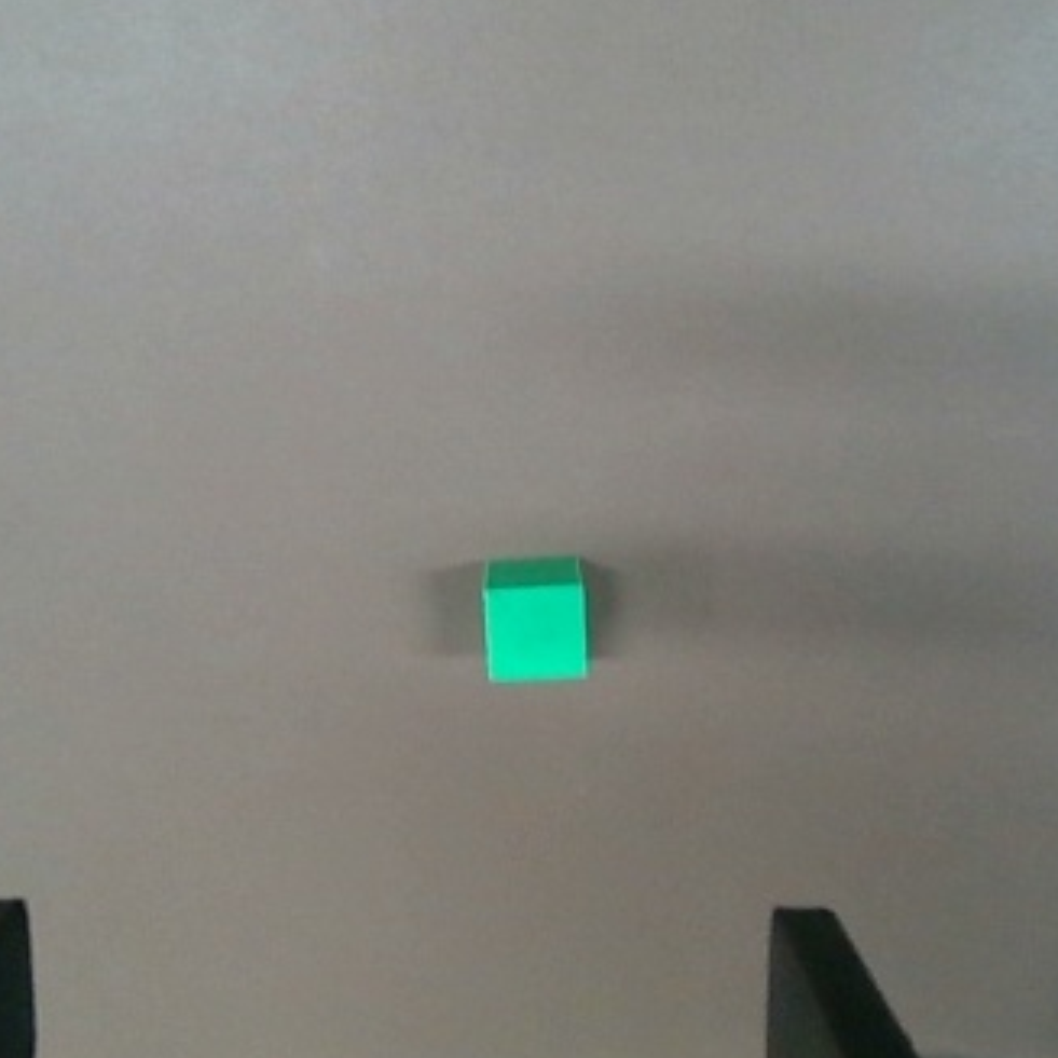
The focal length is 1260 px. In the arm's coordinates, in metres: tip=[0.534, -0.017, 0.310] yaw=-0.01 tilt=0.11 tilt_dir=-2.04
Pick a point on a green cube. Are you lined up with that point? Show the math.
Green cube: pixel (532, 593)
Where the gripper would land: (490, 545)
Gap right in the picture: about 0.014 m
Gap up in the picture: about -0.013 m
Picture right, in the arm's axes = (cos(yaw), sin(yaw)) = (cos(-0.01), sin(-0.01)) = (1.000, -0.010)
Picture up, in the arm's axes = (-sin(yaw), cos(yaw)) = (0.010, 1.000)
Move = gap right * picture right + gap up * picture up = 0.014 * (1.000, -0.010) + (-0.013) * (0.010, 1.000) = (0.014, -0.013) m
Goal = tip + move = (0.534, -0.017) + (0.014, -0.013) = (0.548, -0.030) m
Distance to move = sqrt(0.014^2 + (-0.013)^2) = 0.019 m
Lined up (within 0.02 m)? 0.019 < 0.02, so yes
